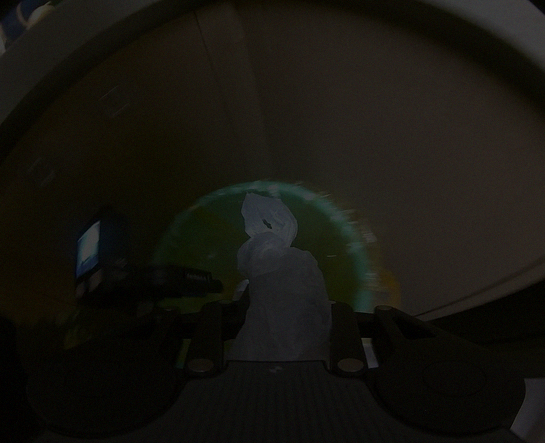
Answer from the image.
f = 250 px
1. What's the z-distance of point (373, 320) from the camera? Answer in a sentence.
In camera coordinates, point (373, 320) has a depth of 82mm.
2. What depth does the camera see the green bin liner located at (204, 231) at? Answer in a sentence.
The range from the camera to the green bin liner located at (204, 231) is 417mm.
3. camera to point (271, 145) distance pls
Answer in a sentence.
The scene depth at point (271, 145) is 393mm.
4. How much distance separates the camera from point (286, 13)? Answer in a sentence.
The range from the camera to point (286, 13) is 167mm.
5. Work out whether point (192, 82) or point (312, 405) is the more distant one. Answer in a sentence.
In terms of distance to the camera, between point (192, 82) and point (312, 405) the larger belongs to point (192, 82).
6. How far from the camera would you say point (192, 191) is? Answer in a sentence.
Relative to the camera, point (192, 191) sits at a depth of 368mm.
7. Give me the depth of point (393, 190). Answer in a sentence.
Point (393, 190) has a depth from the camera of 263mm.
